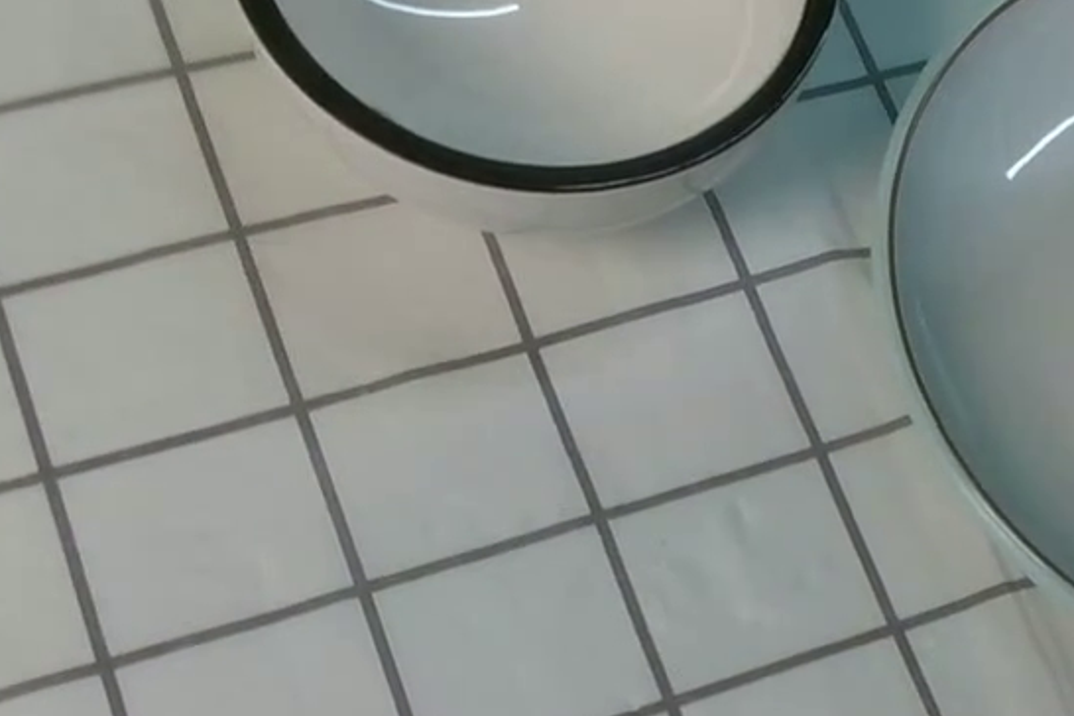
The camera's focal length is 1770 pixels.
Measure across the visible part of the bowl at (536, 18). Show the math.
Physical span: about 10.0 cm
Edges: (258, 44), (817, 44)
Apparent span = 817 - 258 = 559 px
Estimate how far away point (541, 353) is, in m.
0.355
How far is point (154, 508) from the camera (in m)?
0.332
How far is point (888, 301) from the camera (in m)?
0.348
